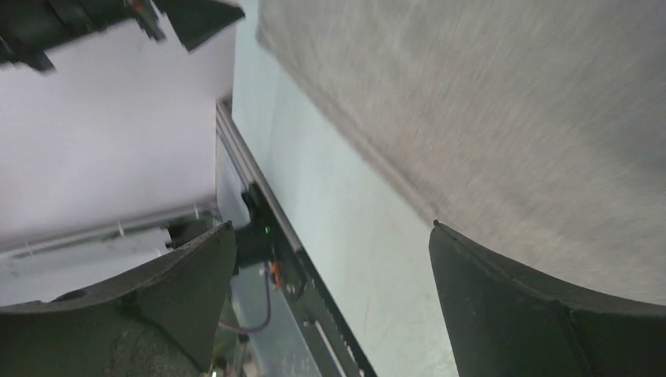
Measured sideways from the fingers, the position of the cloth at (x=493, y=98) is 8.9 centimeters right.
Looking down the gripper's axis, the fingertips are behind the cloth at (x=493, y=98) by 7.4 centimeters.
